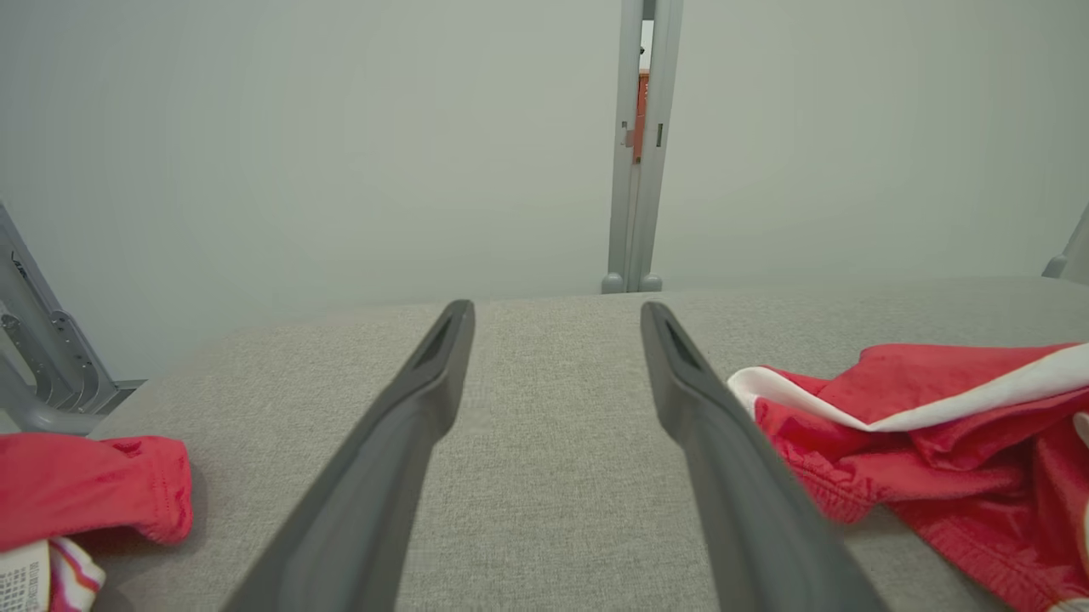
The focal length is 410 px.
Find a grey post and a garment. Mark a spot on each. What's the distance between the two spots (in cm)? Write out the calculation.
Grey post: pixel (638, 169), depth ≈ 66.9 cm
Garment: pixel (936, 442), depth ≈ 19.5 cm
Difference across the image ≈ 27.5 cm
Depth difference = 66.9 − 19.5 = 47.4 cm
Straight-line distance = √(difference across the image² + depth difference²) = √(27.5² + 47.4²) = 54.8 cm
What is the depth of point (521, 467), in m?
0.244
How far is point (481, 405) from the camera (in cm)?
28.9
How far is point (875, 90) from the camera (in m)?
0.619
